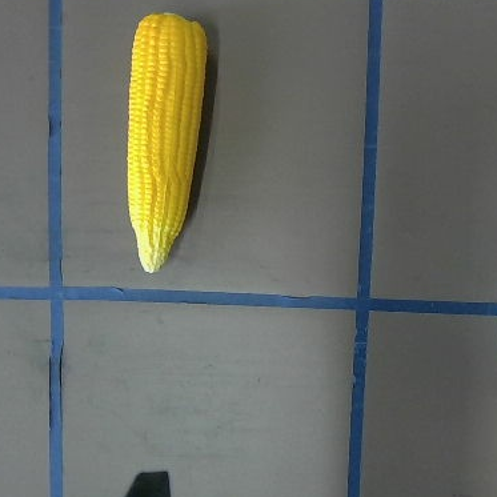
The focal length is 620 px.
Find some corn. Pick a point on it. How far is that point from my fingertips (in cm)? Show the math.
Where the fingertips would meet: at (353, 483), depth ≈ 16.0 cm
Corn: at (165, 125), depth ≈ 42.7 cm
Forward = object depth - fingertip depth = 42.7 - 16.0 = 26.7 cm
Right of the fingertips ≈ -11.0 cm
Down from the fingertips ≈ -15.0 cm
Total distance = √(forward² + right² + down²) = √(26.7² + (-11.0)² + (-15.0)²) = 32.5 cm
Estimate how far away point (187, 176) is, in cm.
44.4
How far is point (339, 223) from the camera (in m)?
0.472
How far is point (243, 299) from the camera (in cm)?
47.9
